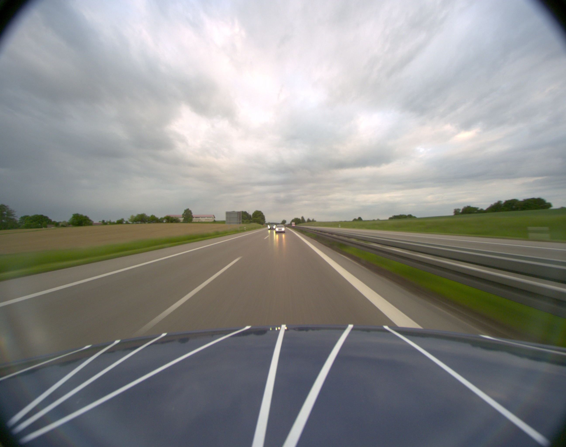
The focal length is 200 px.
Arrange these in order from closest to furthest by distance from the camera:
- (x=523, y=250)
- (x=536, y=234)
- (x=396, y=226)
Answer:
(x=523, y=250) < (x=536, y=234) < (x=396, y=226)

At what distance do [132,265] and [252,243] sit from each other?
30.9 ft

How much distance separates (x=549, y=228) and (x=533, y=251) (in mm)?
11571

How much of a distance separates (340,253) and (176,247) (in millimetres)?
13192

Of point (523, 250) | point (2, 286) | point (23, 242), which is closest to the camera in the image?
point (2, 286)

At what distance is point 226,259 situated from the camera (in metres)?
9.54

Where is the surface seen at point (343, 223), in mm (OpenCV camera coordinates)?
(23869, -818, 79692)

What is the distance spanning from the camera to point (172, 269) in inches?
312

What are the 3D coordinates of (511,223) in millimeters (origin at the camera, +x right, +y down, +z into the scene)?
(25148, -272, 22004)

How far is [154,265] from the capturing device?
8807mm

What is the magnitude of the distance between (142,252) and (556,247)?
25.7 metres

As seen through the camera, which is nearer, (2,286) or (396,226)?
(2,286)

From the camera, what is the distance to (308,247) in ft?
43.6

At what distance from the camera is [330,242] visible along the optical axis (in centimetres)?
1487

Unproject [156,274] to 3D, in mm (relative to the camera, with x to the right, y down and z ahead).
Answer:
(-4544, 1725, 7047)

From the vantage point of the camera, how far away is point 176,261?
31.2 ft

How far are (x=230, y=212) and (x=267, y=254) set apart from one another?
41841 millimetres

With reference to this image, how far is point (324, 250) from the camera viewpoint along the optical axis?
11.5 metres

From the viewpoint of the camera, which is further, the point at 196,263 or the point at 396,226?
the point at 396,226

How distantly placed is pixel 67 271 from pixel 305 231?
84.0ft

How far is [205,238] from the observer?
24.1m

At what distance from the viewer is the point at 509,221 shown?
23.0m

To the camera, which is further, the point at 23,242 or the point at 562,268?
the point at 23,242
